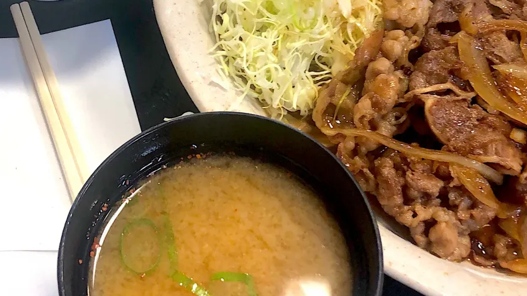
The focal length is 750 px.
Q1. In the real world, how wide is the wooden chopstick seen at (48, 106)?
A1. 0.5 cm

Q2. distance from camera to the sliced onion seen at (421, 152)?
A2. 28.8 cm

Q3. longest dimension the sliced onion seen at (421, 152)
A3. 7.0 cm

